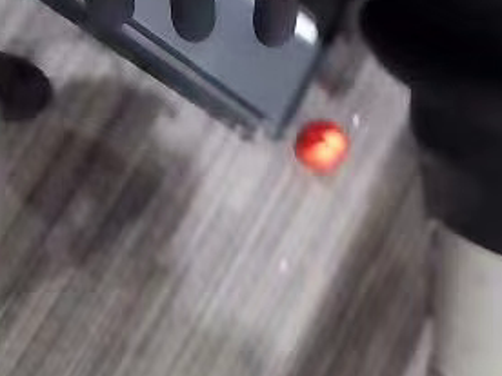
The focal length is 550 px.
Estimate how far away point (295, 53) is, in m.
0.513
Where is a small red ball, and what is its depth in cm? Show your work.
Pixel: (321, 148)
Edges: (303, 127), (340, 165)
Size in the image = √((340 − 303)² + (165 − 127)²) = 53 px
Physical size ≈ 6.1 cm
Distance from the camera = focal length × physical size / size in the image = 550 × 6.1 / 53 = 63.3 cm
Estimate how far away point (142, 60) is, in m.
0.602
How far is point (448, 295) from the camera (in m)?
0.119
